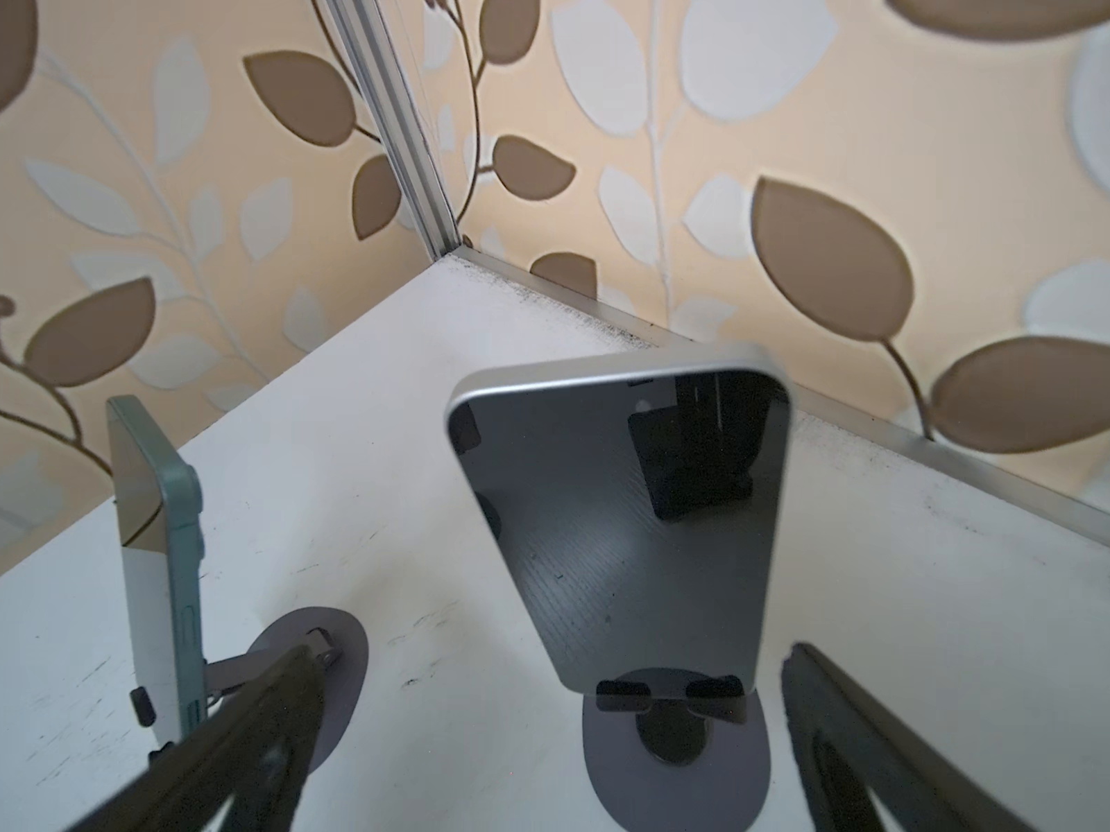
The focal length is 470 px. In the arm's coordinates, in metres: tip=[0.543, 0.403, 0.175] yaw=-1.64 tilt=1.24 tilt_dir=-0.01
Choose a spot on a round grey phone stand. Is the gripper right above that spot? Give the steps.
Round grey phone stand: at (677, 755)
Spot straight below the gripper: (608, 786)
Offset right in the image ≈ 0.032 m
Offset up in the image ≈ 0.008 m
Image right, in the arm's axes = (cos(yaw), sin(yaw)) = (cos(-1.64), sin(-1.64)) = (-0.069, -0.998)
Image up, in the arm's axes = (-sin(yaw), cos(yaw)) = (0.998, -0.069)
Move = offset right × image right + offset up × image up = 0.032 × (-0.069, -0.998) + 0.008 × (0.998, -0.069) = (0.006, -0.032) m
Target = tip + move = (0.543, 0.403) + (0.006, -0.032) = (0.549, 0.371) m
Length of the move = √(0.006² + (-0.032)²) = 0.033 m
Lined up (within 0.02 m)? 0.033 ≥ 0.02, so no
